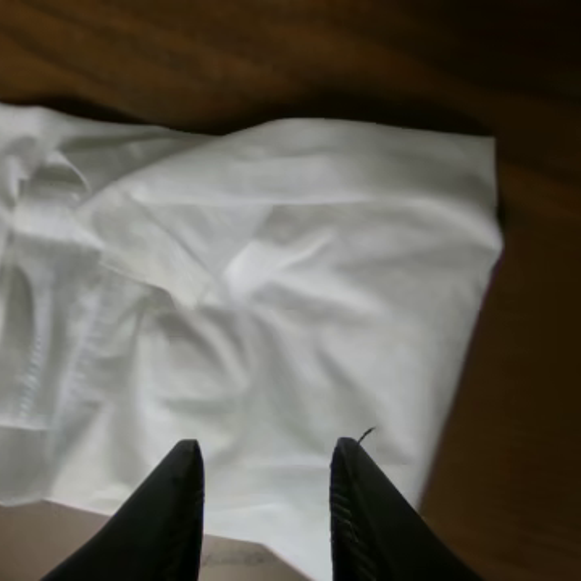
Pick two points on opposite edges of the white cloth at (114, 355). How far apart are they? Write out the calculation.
Physical size ≈ 18.1 cm
Opposite edges: (103, 511), (131, 126)
Size in the image = sqrt((131 - 103)^2 + (511 - 126)^2) = 386 px
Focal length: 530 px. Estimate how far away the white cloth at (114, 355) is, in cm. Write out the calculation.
Distance from the camera = focal length * physical size / size in the image = 530 * 18.1 / 386 = 24.9 cm
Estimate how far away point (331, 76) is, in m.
0.212
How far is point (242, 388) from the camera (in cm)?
23.9
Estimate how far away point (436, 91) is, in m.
0.211
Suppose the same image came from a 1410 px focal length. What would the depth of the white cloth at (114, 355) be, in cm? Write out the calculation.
Distance from the camera = focal length * physical size / size in the image = 1410 * 18.1 / 386 = 66.1 cm
